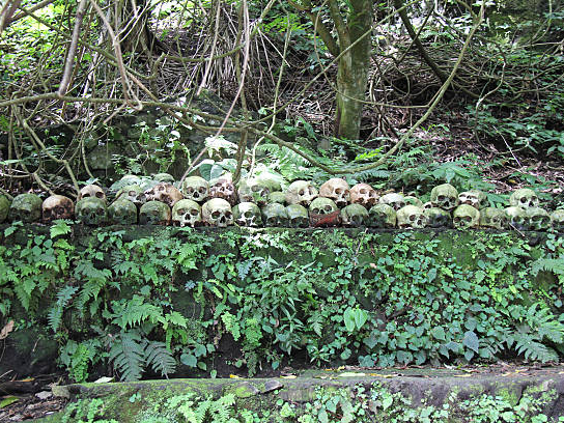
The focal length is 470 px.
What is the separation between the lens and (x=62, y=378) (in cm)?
352

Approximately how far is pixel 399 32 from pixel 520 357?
673 centimetres

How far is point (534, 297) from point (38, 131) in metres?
5.64

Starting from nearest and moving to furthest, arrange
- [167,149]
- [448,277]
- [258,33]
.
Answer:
[448,277] → [167,149] → [258,33]

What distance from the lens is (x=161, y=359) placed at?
11.7 feet

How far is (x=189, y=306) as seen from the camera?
386cm

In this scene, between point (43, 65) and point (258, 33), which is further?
point (258, 33)

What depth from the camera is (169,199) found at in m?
4.12

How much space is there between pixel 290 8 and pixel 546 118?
15.3ft

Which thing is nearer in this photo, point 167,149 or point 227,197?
point 227,197

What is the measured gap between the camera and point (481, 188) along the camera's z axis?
5.33m

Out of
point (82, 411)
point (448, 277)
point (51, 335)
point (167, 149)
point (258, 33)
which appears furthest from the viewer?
point (258, 33)

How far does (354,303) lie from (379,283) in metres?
0.31

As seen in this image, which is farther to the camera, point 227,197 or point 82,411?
point 227,197

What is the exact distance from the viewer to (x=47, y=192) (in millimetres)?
4716

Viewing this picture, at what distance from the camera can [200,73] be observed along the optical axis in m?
7.03

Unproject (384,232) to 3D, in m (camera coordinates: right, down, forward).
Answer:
(0.94, 0.20, 4.29)

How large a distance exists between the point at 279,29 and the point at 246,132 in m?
4.85

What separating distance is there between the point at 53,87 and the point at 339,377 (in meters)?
5.51

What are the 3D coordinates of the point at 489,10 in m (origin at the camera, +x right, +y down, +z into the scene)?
(3.88, -3.74, 8.75)

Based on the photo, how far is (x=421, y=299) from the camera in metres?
4.16

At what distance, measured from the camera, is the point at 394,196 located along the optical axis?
456 centimetres

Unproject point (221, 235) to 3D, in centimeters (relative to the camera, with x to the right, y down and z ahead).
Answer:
(-52, 21, 398)
